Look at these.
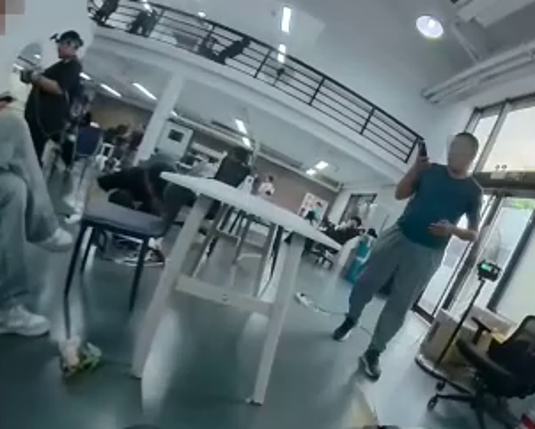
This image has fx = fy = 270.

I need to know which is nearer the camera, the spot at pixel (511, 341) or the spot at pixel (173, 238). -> spot at pixel (511, 341)
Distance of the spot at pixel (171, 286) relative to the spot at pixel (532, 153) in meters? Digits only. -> 4.49
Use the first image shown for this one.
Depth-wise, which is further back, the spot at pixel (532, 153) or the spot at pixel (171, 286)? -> spot at pixel (532, 153)
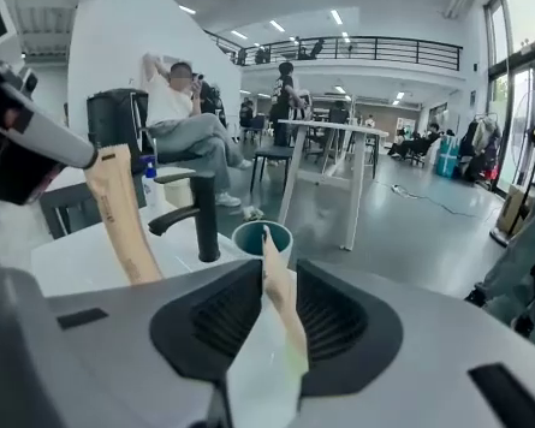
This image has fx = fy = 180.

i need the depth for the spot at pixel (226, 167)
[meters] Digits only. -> 1.41
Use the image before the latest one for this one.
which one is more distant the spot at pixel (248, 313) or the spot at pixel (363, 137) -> spot at pixel (363, 137)
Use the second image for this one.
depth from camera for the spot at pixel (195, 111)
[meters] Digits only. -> 1.41
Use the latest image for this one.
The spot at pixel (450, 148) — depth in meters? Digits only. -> 2.46
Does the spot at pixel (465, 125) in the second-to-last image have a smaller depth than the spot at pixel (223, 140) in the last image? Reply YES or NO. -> NO
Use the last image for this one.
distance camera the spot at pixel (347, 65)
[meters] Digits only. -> 3.75
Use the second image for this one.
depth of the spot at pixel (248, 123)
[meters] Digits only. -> 4.77
